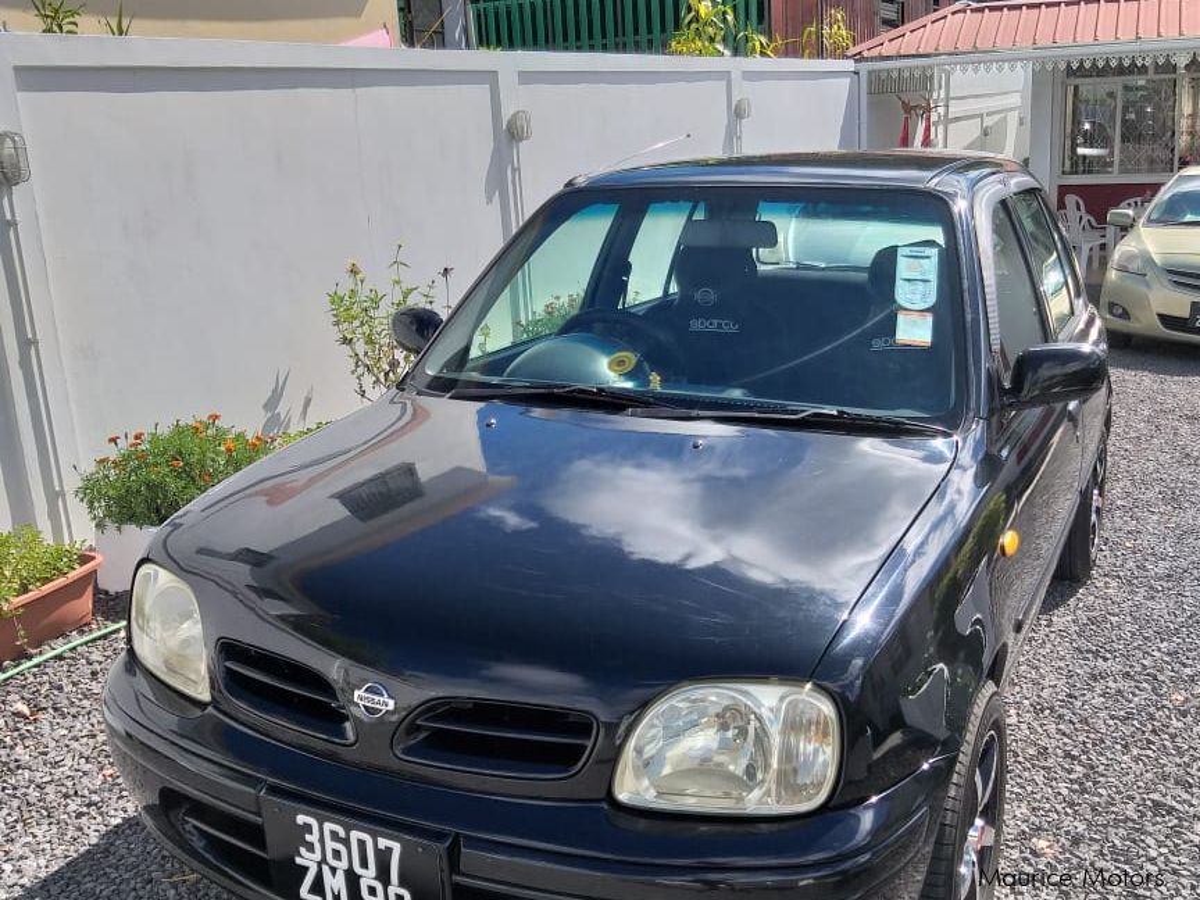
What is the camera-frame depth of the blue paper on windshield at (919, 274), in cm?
308.8
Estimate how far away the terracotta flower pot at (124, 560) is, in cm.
478.9
